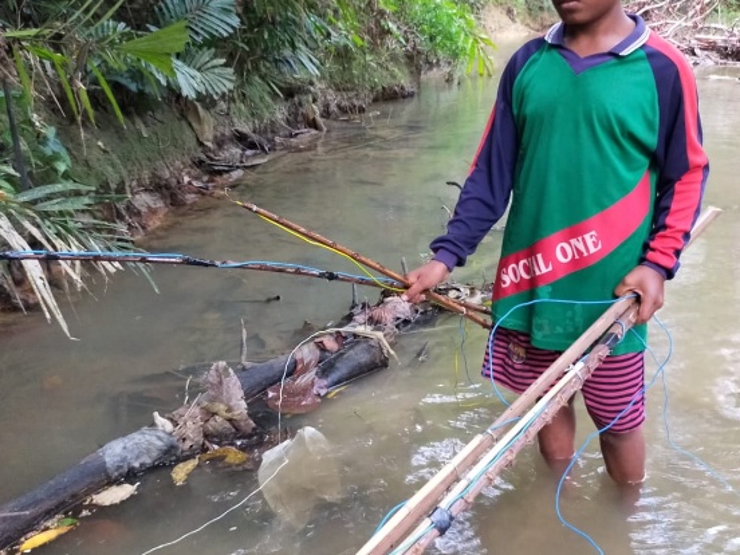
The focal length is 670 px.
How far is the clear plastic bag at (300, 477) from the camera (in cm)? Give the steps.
Endpoints: (265, 500), (335, 453)
Actual size ≈ 24.2 cm
Apparent size = √((335 − 265)² + (500 − 453)²) = 84 px
Distance = focal length × actual size ÷ apparent size = 670 × 24.2 ÷ 84 = 193.0 cm
